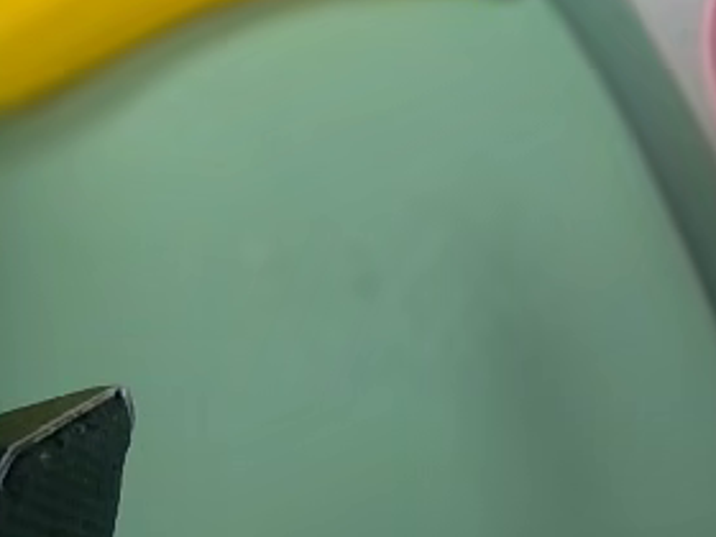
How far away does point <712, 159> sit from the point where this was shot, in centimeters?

About 24.4 centimeters.

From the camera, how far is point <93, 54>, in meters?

Its depth is about 0.273 meters.

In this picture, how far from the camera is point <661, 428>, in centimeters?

20.1 centimeters from the camera.

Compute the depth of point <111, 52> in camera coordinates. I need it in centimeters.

Roughly 27.7 centimeters from the viewpoint.

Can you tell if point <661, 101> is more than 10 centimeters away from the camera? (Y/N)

Y

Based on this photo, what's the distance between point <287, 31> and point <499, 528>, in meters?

Around 0.154 meters.

